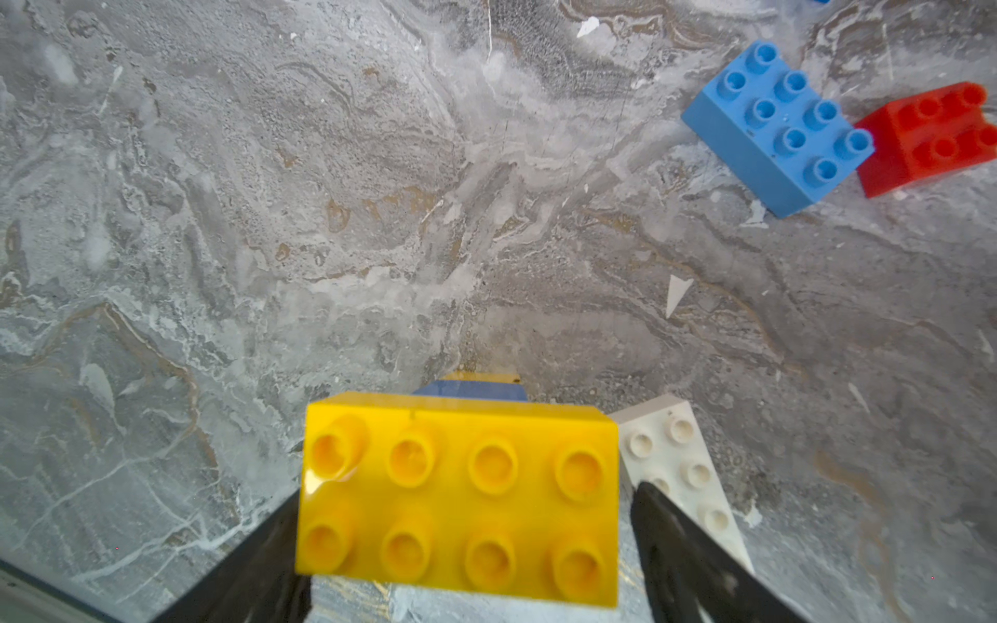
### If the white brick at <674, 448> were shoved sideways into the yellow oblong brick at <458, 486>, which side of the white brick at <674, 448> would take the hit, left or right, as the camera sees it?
left

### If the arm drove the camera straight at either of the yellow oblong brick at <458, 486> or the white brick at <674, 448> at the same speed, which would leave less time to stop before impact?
the yellow oblong brick

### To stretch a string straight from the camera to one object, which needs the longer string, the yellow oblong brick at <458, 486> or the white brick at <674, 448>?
the white brick

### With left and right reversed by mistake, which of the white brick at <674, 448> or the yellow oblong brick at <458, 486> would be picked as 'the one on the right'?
the yellow oblong brick

